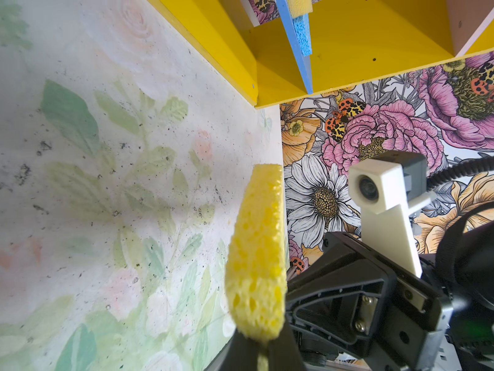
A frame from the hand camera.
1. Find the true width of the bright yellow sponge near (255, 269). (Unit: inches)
Just about 0.7 in.
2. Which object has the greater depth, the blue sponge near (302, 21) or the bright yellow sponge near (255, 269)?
The blue sponge.
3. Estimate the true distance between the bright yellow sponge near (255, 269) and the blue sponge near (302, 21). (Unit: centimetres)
Around 32.0 cm, point to point.
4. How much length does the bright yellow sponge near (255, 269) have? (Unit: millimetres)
It comes to about 71 mm.
